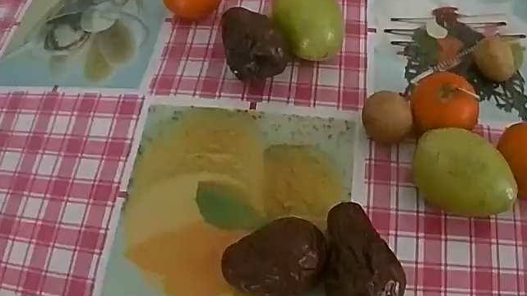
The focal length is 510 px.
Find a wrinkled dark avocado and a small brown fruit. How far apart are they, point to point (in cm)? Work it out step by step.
Wrinkled dark avocado: pixel (363, 281), depth ≈ 19.3 cm
Small brown fruit: pixel (386, 114), depth ≈ 23.8 cm
Difference across the image ≈ 7.5 cm
Depth difference = 23.8 - 19.3 = 4.5 cm
Distance = √(difference across the image² + depth difference²) = √(7.5² + 4.5²) = 8.7 cm
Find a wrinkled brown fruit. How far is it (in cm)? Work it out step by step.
Position in the image: (254, 43)
Opposite edges: (224, 48), (284, 36)
Apparent span = √((284 - 224)² + (48 - 36)²) = 61 px
Real span ≈ 3.1 cm
Distance = focal length × real span / apparent span = 510 × 3.1 / 61 = 25.9 cm
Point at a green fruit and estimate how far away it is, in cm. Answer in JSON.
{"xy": [459, 173], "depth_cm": 20.8}
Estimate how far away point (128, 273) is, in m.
0.235
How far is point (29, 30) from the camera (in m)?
0.324
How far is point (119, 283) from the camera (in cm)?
23.3
